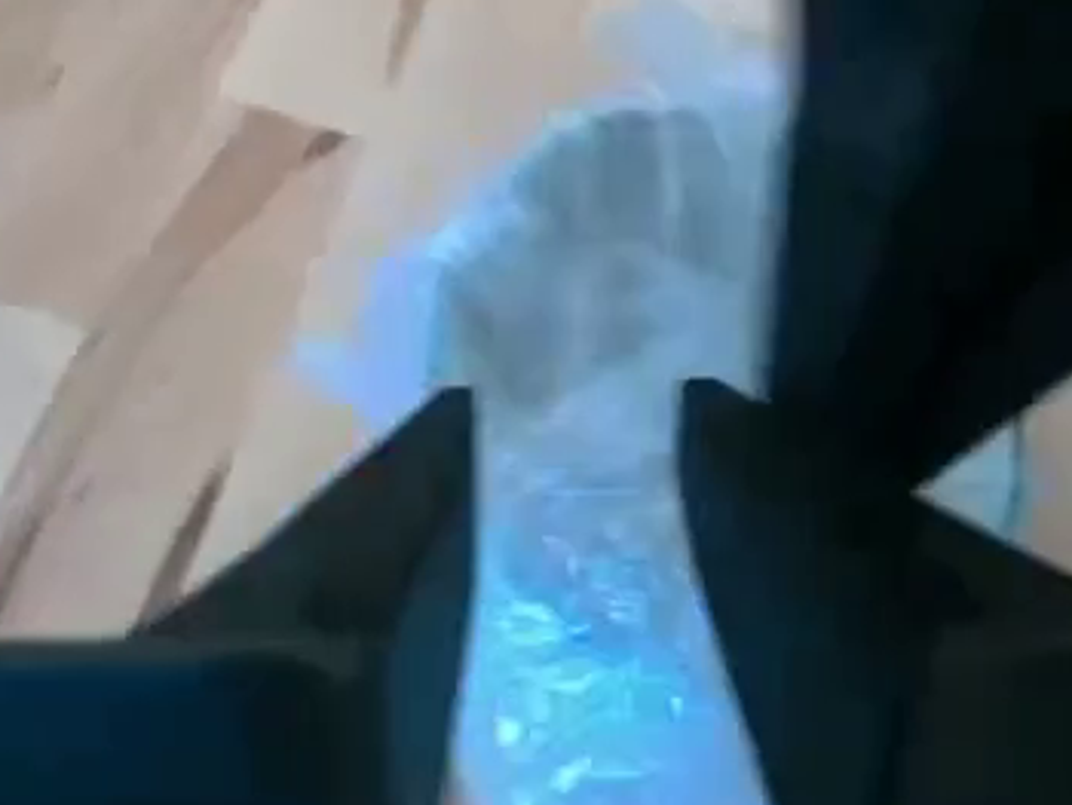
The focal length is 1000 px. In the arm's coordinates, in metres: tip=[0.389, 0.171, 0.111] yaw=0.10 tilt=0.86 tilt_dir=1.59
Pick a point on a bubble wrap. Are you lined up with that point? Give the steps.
Bubble wrap: at (571, 301)
Spot straight below the gripper: (489, 612)
Offset right in the picture ≈ 0.020 m
Offset up in the picture ≈ 0.076 m
Picture right, in the arm's axes = (cos(yaw), sin(yaw)) = (cos(0.10), sin(0.10)) = (0.995, 0.100)
Picture up, in the arm's axes = (-sin(yaw), cos(yaw)) = (-0.100, 0.995)
Move = offset right · picture right + offset up · picture up = 0.020 · (0.995, 0.100) + 0.076 · (-0.100, 0.995) = (0.012, 0.078) m
New position = tip + move = (0.389, 0.171) + (0.012, 0.078) = (0.401, 0.249) m
Length of the move = √(0.012² + 0.078²) = 0.079 m
Lined up (within 0.02 m)? 0.079 ≥ 0.02, so no
